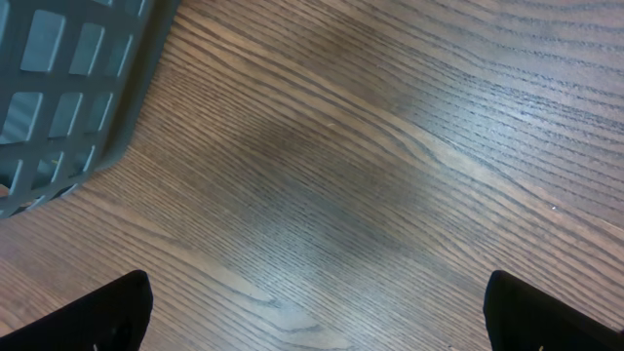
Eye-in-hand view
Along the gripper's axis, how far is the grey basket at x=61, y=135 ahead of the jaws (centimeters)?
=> Still 9.4 cm.
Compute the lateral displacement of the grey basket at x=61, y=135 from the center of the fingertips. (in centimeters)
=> Probably 13.9 cm left.
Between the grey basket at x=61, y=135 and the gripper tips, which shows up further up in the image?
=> In the image, the grey basket at x=61, y=135 appears further up.
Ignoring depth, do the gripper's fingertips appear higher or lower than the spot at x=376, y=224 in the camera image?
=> The gripper's fingertips are lower in the camera image.
